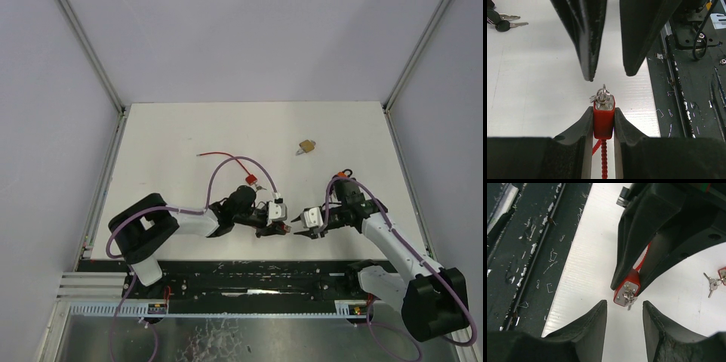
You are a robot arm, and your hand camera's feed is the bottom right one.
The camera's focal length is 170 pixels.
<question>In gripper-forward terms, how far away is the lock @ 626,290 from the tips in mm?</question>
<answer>22 millimetres</answer>
